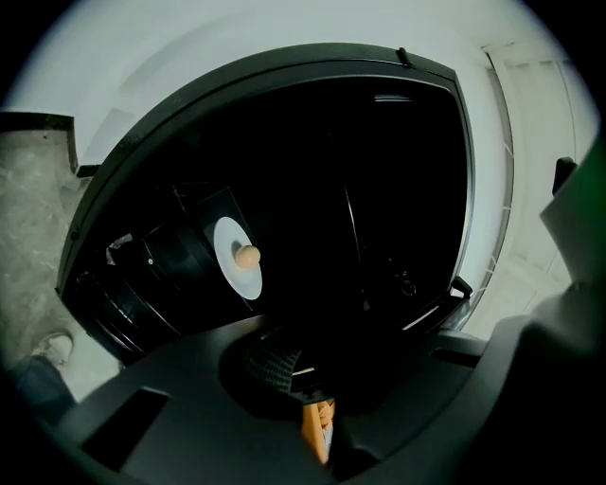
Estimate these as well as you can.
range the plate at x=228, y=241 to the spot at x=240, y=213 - 0.170m
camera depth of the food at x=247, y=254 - 0.235m
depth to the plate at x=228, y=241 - 0.227m
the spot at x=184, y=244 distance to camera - 0.378m
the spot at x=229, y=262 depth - 0.207m
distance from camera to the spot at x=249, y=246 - 0.241m
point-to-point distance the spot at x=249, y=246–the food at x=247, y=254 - 0.014m
